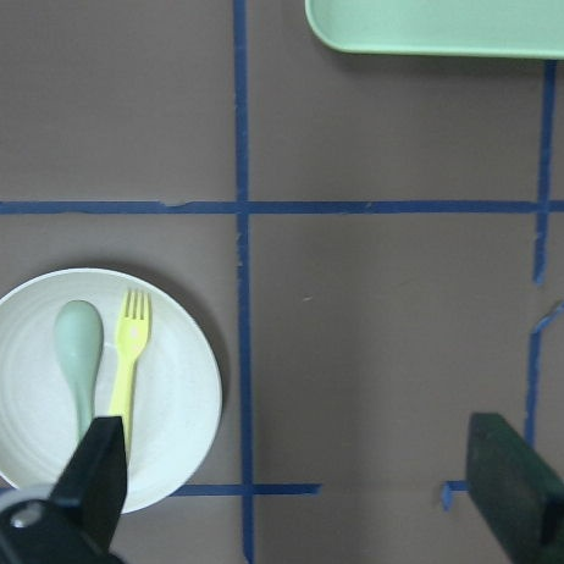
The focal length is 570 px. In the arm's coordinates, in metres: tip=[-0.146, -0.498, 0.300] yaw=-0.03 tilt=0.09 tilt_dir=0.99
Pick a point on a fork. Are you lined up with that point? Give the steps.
Fork: pixel (134, 322)
Where the gripper would land: (260, 290)
Gap right in the image: about -0.099 m
Gap up in the image: about -0.023 m
Image right, in the arm's axes = (cos(yaw), sin(yaw)) = (cos(-0.03), sin(-0.03)) = (1.000, -0.030)
Image up, in the arm's axes = (-sin(yaw), cos(yaw)) = (0.030, 1.000)
Move = gap right * image right + gap up * image up = -0.099 * (1.000, -0.030) + (-0.023) * (0.030, 1.000) = (-0.100, -0.020) m
New position = tip + move = (-0.146, -0.498) + (-0.100, -0.020) = (-0.246, -0.518) m
Length of the move = sqrt((-0.100)^2 + (-0.020)^2) = 0.102 m
Lined up (within 0.02 m)? 0.102 >= 0.02, so no
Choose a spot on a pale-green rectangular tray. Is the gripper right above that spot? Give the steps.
Pale-green rectangular tray: pixel (541, 29)
Where the gripper would land: (260, 290)
Gap right in the image: about 0.217 m
Gap up in the image: about 0.196 m
Image right, in the arm's axes = (cos(yaw), sin(yaw)) = (cos(-0.03), sin(-0.03)) = (1.000, -0.030)
Image up, in the arm's axes = (-sin(yaw), cos(yaw)) = (0.030, 1.000)
Move = gap right * image right + gap up * image up = 0.217 * (1.000, -0.030) + 0.196 * (0.030, 1.000) = (0.223, 0.189) m
New position = tip + move = (-0.146, -0.498) + (0.223, 0.189) = (0.077, -0.309) m
Length of the move = sqrt(0.223^2 + 0.189^2) = 0.292 m
Lined up (within 0.02 m)? 0.292 >= 0.02, so no
